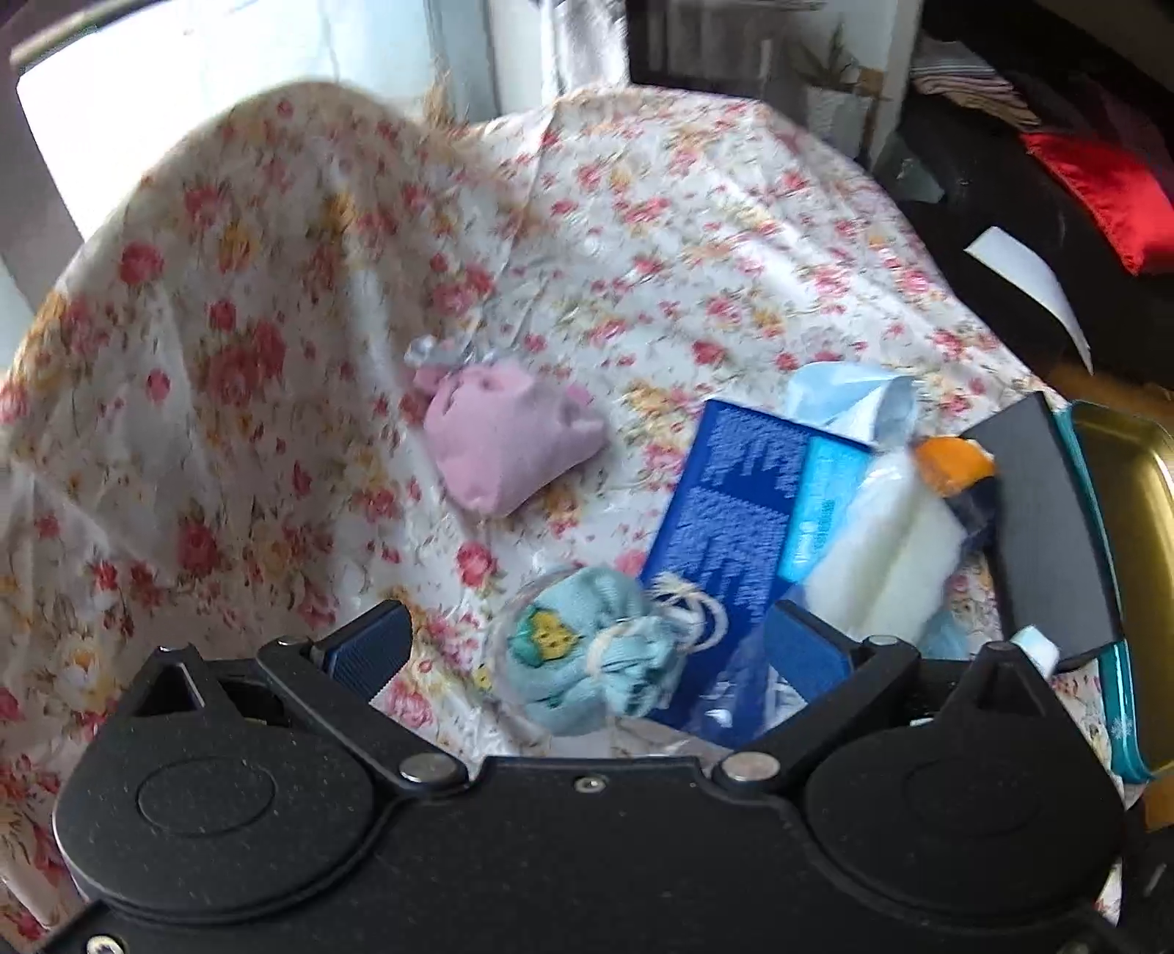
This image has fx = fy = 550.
Tell me how wide the pink drawstring pouch at (503,432) is.
a: 267 mm
b: 91 mm
c: 53 mm
d: 156 mm
b
What's the z-distance of the floral cloth at (218,475) from the camera?
a: 338 mm
b: 192 mm
b
Which one is closer to the lens, the blue tissue pack at (764,494) or the pink drawstring pouch at (503,432), in this image?
a: the pink drawstring pouch
b: the blue tissue pack
b
If you stretched a string from the floral cloth at (218,475) straight to the pink drawstring pouch at (503,432), how long would it be?
a: 66 mm
b: 135 mm
b
